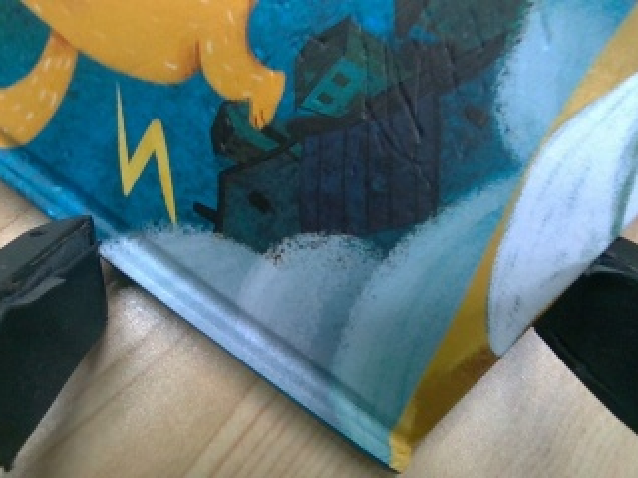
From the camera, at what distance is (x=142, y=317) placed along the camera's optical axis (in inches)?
3.45

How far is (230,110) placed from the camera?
0.078 meters

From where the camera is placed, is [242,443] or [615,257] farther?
[242,443]

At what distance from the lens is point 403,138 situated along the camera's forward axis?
0.072 m

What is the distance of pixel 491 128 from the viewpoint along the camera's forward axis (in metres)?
0.078

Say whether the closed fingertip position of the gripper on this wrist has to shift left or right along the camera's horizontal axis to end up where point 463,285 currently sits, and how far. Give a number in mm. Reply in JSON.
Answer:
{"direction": "right", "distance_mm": 25}

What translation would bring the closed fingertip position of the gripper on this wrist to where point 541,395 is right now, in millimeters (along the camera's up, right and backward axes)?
(-37, 54, -1)

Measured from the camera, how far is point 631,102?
7.4cm

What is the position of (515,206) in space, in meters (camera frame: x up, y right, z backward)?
(0.006, 0.035, -0.080)

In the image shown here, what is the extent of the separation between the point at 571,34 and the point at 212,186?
66 mm

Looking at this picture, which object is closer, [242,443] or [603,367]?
[603,367]

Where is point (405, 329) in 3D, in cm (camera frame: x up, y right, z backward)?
(-1.6, 1.5, -7.9)

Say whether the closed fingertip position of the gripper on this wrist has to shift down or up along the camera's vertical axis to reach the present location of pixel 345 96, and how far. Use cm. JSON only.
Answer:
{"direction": "up", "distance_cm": 2.6}

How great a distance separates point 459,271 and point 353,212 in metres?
0.025

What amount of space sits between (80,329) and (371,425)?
5.7 centimetres

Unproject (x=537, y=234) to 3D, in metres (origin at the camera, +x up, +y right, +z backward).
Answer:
(0.001, 0.036, -0.074)

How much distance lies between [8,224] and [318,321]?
71 mm

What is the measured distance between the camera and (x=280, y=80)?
82 millimetres

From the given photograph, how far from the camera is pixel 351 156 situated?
74 millimetres

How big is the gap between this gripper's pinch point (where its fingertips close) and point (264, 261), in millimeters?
32

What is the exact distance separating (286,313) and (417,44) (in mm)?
55

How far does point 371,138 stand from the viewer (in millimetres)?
73

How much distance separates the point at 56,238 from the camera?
0.072 m
